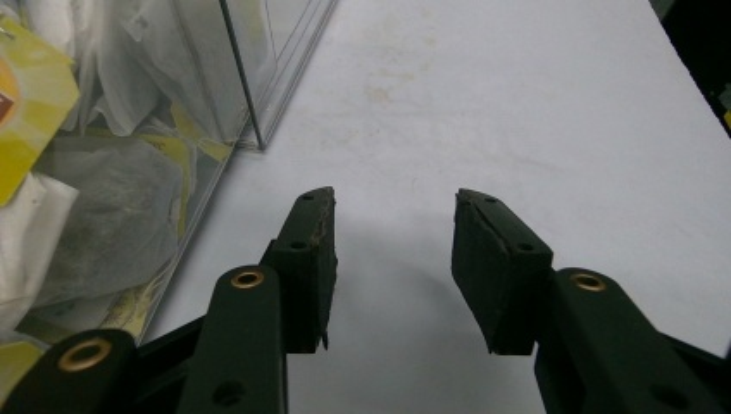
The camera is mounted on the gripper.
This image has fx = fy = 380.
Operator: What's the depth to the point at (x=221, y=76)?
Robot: approximately 4.7 inches
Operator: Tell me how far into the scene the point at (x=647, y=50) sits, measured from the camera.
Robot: approximately 7.5 inches
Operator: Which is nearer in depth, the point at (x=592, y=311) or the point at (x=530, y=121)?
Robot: the point at (x=592, y=311)
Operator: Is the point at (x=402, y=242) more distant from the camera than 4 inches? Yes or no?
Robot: yes
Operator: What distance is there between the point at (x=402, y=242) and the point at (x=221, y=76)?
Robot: approximately 3.1 inches
